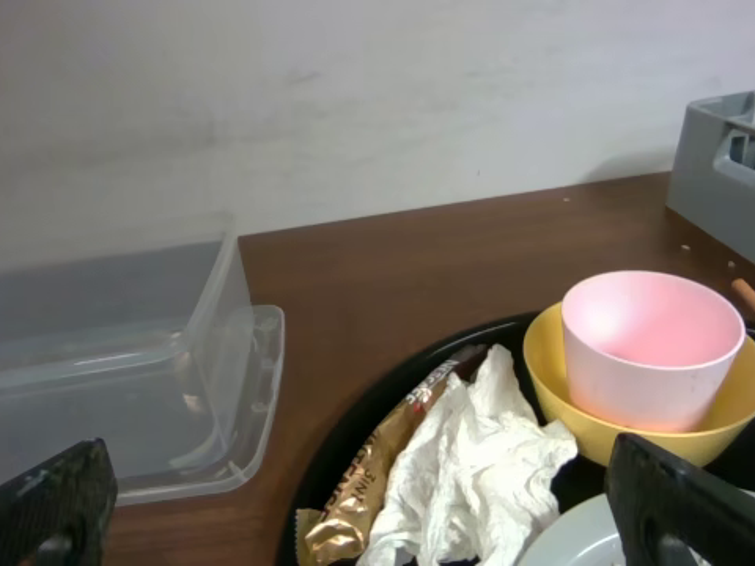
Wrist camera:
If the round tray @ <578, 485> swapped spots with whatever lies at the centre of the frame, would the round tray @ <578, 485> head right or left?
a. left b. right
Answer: a
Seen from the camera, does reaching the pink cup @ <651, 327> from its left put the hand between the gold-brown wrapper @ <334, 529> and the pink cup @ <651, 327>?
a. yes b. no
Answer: a
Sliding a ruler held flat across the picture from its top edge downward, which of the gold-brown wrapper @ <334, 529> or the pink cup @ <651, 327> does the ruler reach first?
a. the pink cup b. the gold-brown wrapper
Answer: a
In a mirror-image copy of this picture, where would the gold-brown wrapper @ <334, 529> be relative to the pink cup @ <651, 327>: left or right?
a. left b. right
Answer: b
